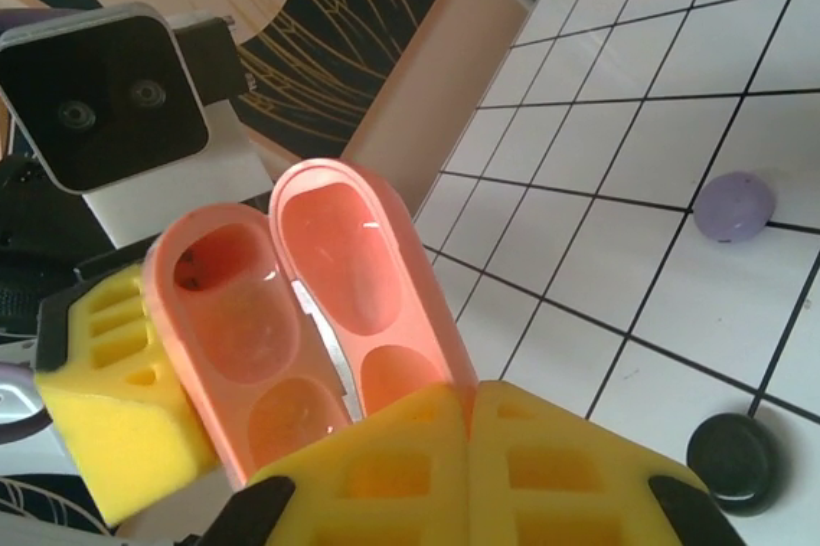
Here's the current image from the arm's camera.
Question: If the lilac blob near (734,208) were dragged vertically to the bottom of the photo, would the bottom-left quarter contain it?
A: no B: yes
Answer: A: no

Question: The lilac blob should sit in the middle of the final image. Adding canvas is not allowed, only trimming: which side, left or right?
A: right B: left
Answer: B: left

